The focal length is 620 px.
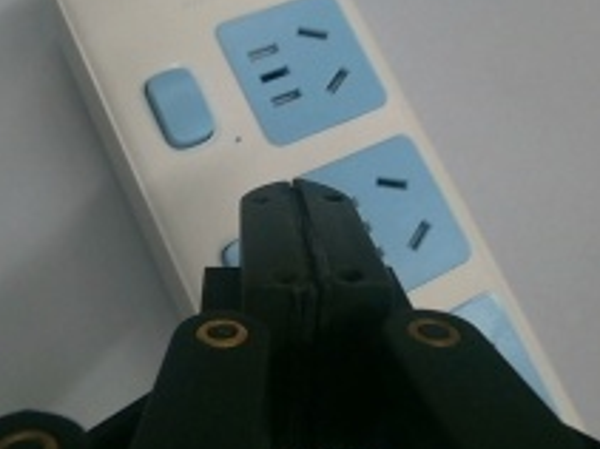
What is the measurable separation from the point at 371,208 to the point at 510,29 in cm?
10.2

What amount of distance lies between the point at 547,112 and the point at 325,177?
9.8 centimetres

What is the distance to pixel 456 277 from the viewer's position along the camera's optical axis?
0.495ft

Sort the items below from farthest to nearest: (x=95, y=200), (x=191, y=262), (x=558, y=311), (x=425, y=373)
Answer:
(x=558, y=311)
(x=95, y=200)
(x=191, y=262)
(x=425, y=373)

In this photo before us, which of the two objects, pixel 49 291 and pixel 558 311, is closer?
pixel 49 291

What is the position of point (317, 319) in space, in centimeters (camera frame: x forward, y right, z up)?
(7.7, 0.2, -1.2)

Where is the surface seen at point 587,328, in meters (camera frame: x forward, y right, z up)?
(0.192, 0.083, -0.030)

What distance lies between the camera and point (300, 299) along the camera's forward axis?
7.6 cm

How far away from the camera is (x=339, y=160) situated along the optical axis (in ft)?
0.489

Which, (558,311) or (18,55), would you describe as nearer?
(18,55)

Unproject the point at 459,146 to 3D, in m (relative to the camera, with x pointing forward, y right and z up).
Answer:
(0.194, 0.048, 0.024)

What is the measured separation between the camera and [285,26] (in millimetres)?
153

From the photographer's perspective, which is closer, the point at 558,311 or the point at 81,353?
the point at 81,353

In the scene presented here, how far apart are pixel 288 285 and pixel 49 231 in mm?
97

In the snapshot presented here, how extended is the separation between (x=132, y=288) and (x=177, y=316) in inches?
0.54

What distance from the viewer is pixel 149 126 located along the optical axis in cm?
13.9

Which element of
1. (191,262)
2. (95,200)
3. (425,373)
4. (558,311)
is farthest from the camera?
(558,311)

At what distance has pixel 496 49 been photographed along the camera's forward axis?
0.207m

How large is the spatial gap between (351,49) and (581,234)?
9.7 centimetres

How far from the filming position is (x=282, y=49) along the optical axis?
151 mm

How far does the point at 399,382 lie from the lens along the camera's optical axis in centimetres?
6.7

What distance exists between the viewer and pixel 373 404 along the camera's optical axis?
0.076m
